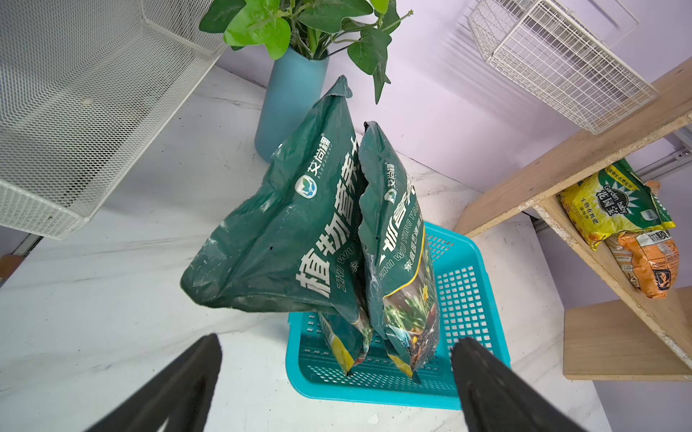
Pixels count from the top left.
Input: The teal basket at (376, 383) — how far ahead of the fingertips along the approach axis?
1. 218 millimeters
2. 118 millimeters
Output: 2
Input: Teleop check: in the wrist view, should I jog up or down to line up with the blue pot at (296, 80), and how far?
1. up: 91 millimeters
2. down: 91 millimeters
Output: 1
Input: Is the tall dark green fertilizer bag at (279, 260) to the gripper's left or to its right?
1. right
2. left
Output: 2
